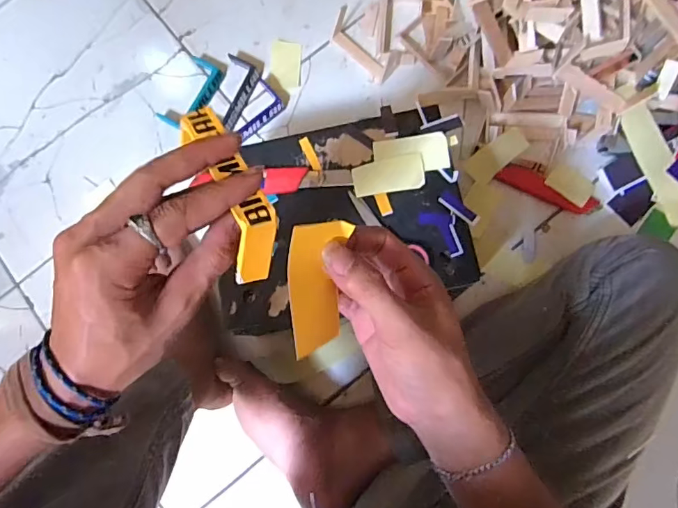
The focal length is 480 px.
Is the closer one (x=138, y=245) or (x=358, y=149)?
(x=138, y=245)

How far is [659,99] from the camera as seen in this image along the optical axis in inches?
23.63

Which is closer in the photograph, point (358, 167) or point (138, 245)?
point (138, 245)

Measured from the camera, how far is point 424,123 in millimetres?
530

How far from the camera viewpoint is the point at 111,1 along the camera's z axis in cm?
73.1

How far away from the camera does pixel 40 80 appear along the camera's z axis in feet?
2.371

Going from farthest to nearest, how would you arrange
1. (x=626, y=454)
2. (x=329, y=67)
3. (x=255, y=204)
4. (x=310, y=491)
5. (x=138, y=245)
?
(x=329, y=67) → (x=310, y=491) → (x=626, y=454) → (x=255, y=204) → (x=138, y=245)

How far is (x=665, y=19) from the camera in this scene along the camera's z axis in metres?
0.602

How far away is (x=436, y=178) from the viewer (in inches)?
20.46

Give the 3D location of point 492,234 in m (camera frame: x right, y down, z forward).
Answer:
(0.207, -0.026, 0.641)

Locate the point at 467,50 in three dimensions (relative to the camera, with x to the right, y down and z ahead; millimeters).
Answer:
(171, -271, 634)

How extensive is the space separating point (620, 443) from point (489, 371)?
13.7cm

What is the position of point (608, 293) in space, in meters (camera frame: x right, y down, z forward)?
(0.279, 0.041, 0.494)

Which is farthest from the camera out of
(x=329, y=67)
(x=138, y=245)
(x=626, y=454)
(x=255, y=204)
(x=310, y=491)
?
(x=329, y=67)

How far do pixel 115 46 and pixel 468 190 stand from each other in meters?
0.568

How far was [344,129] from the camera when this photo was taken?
537 millimetres

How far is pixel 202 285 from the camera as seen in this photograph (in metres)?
0.258

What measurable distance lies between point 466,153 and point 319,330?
0.463 metres

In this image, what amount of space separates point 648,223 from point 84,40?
851 millimetres

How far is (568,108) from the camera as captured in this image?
617 mm

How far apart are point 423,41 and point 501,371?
0.479 m

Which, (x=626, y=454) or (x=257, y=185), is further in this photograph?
(x=626, y=454)

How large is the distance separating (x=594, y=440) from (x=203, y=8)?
0.762m
